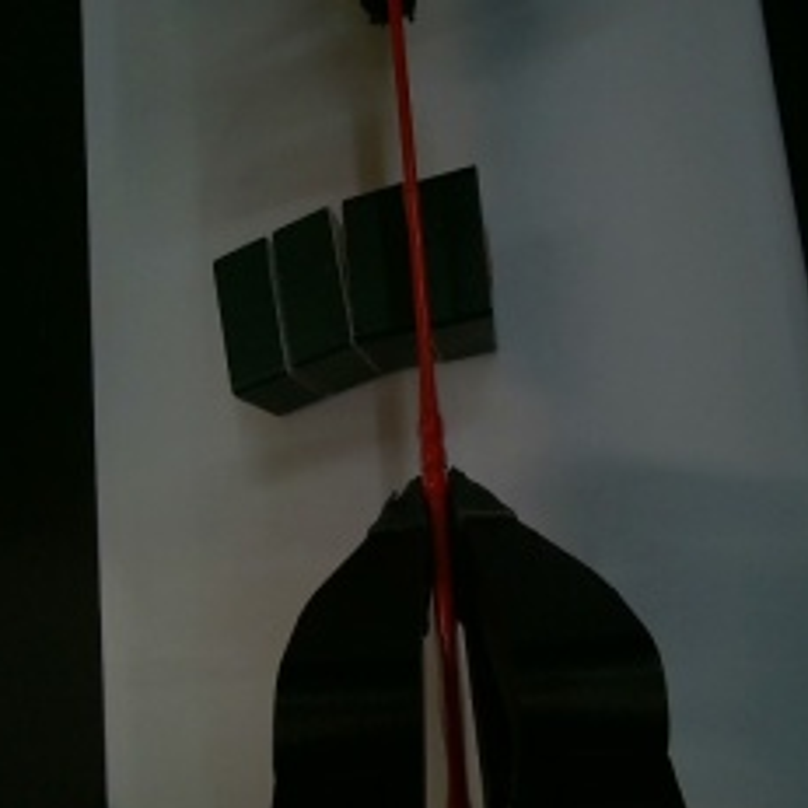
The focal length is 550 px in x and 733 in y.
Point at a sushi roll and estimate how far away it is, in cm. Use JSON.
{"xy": [327, 309], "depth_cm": 17.3}
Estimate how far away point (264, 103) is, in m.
0.229
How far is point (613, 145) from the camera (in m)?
0.199
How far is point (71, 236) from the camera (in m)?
0.243
